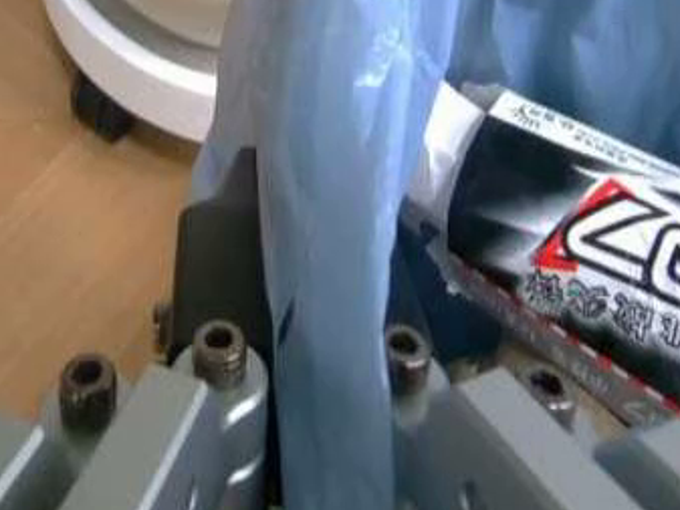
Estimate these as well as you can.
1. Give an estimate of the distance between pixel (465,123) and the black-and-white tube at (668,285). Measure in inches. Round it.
approximately 2 inches
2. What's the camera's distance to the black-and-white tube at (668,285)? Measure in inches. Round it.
approximately 7 inches
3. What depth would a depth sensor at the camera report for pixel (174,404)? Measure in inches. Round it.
approximately 3 inches
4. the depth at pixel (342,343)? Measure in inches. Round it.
approximately 4 inches
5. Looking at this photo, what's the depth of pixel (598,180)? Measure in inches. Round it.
approximately 7 inches
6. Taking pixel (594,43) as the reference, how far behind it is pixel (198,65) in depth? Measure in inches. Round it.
approximately 11 inches
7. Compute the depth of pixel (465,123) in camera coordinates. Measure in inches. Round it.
approximately 7 inches
